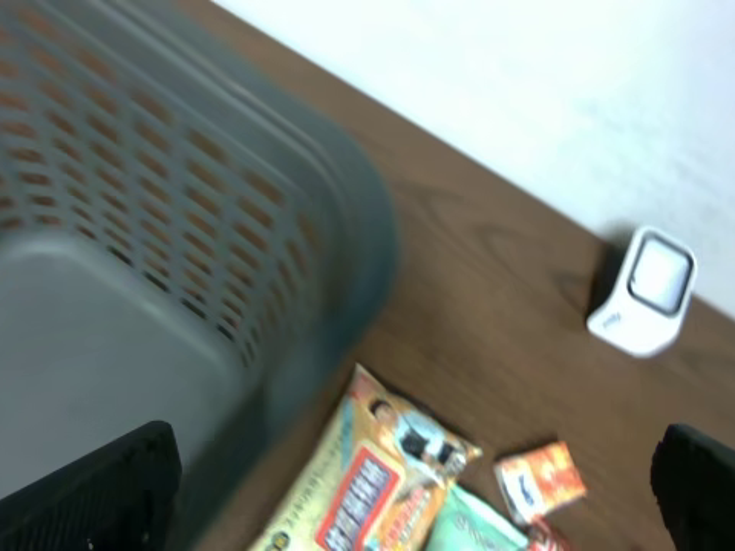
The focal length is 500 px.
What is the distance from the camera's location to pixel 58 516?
7.0 centimetres

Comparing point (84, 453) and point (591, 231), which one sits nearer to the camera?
point (84, 453)

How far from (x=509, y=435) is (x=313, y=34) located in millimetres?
501

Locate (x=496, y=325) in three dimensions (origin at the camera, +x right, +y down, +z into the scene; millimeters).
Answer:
(140, 53, 524)

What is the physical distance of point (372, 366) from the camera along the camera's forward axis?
46.8 centimetres

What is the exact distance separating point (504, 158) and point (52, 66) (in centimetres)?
47.3

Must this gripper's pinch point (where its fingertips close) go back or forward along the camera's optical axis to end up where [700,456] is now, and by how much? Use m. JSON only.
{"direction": "back", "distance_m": 0.020}

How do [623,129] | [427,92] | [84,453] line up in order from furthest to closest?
1. [427,92]
2. [623,129]
3. [84,453]

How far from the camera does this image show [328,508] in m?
0.364

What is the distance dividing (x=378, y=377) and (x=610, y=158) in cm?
35.6

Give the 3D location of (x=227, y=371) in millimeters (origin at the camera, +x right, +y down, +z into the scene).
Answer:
(-116, 80, 428)

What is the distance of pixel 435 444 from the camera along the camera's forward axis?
1.364ft

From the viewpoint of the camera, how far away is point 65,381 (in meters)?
0.397

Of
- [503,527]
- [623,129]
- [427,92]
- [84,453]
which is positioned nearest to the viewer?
[84,453]

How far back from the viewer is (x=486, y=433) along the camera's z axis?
467 millimetres

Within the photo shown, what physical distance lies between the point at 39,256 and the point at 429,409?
35.4 cm

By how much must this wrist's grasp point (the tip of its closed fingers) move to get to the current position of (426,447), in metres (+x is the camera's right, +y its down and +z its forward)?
(0.042, 0.110, 0.318)

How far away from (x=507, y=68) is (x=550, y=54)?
1.87 inches

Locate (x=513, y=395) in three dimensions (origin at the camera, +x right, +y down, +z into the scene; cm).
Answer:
(14.9, 12.2, 49.3)

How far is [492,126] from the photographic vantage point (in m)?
0.579

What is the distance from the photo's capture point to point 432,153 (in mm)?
611

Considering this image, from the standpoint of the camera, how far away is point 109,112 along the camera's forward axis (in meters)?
0.278

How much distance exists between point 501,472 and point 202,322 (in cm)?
28.8

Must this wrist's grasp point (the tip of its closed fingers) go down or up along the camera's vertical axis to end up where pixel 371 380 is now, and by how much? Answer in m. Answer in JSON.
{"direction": "down", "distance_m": 0.059}

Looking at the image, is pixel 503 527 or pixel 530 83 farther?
pixel 530 83

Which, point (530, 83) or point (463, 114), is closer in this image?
point (530, 83)

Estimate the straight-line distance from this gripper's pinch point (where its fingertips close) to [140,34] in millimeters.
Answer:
218
